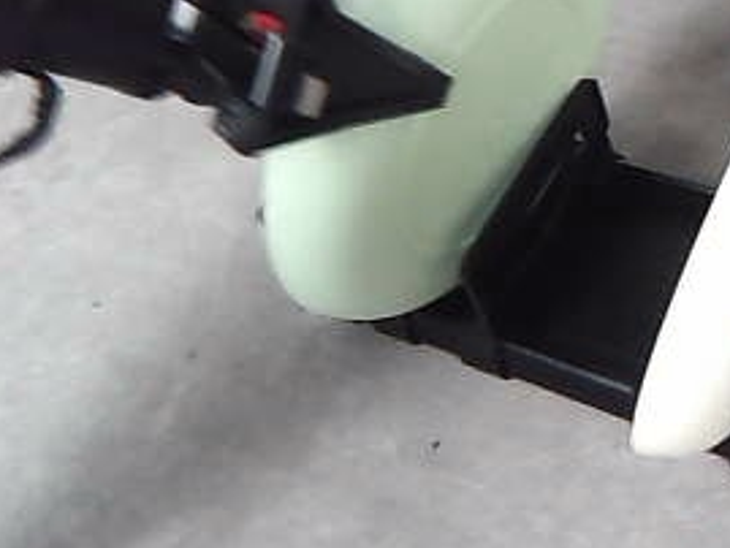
depth from camera for pixel x=118, y=427
No need to be exact. Write numbers in words.
=> twenty-four inches
distance from camera to pixel x=139, y=147? No need to be exact. Write numbers in words.
=> twenty-eight inches
If I drew a straight line from pixel x=139, y=147 to pixel x=405, y=378, how long would it be? No need to be exact. Write numbers in words.
=> ten inches
I want to know how far pixel x=598, y=397 is from the camera. No need to be exact. Write numbers in words.
=> nineteen inches
Could you estimate how far pixel x=470, y=280 is from the camera? No need to be exact. Write numbers in words.
=> nineteen inches
